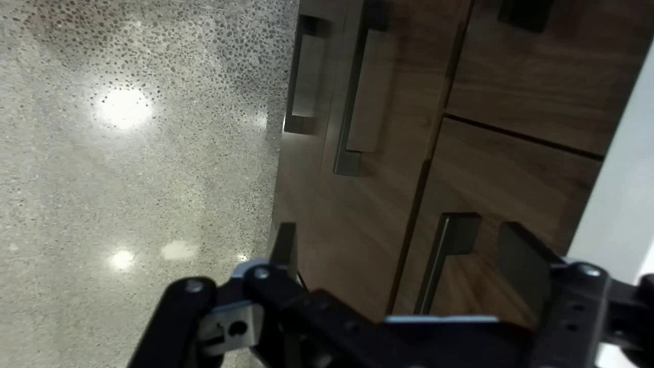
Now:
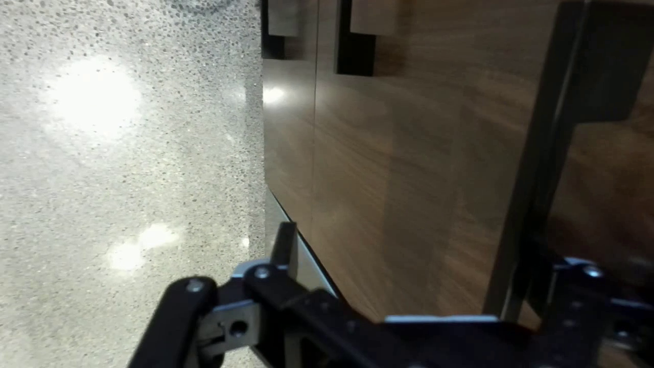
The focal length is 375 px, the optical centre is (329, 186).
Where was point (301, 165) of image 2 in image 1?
[303, 215]
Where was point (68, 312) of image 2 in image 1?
[92, 306]
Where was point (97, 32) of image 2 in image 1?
[159, 90]
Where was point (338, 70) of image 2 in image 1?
[335, 172]
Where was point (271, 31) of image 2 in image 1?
[294, 113]
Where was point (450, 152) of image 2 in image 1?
[393, 239]
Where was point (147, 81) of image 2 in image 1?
[190, 128]
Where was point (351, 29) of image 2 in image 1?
[347, 148]
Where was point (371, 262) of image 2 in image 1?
[344, 297]
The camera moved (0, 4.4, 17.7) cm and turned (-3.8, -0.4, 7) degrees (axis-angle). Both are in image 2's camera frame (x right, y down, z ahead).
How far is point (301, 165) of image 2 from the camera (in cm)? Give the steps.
In image 1: (303, 215)
Lens distortion: small
With the camera's turn undone = (303, 215) rotated by (3.8, 0.4, -7) degrees = (308, 193)
Shift in y = 193 − 165 = 28 px
Pixels from centre = 193 − 186 = 7 px
Depth = (focal length × move down − pixels from centre × move ahead) ÷ shift = (375 × 4.4 − 7 × 17.7) ÷ 28 = (1650 − 123.9) ÷ 28 = 1526.1 ÷ 28 = 54.5 cm
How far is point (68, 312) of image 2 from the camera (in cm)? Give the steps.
In image 1: (92, 306)
Lens distortion: small
With the camera's turn undone = (92, 306) rotated by (3.8, 0.4, -7) degrees = (115, 306)
Shift in x = 115 − 68 = 47 px
Pixels from centre = 115 − 329 = -214 px
Depth = (focal length × move right − pixels from centre × move ahead) ÷ shift = (375 × 0 − (-214) × 17.7) ÷ 47 = (0 − (-3787.8)) ÷ 47 = 3787.8 ÷ 47 = 80.6 cm
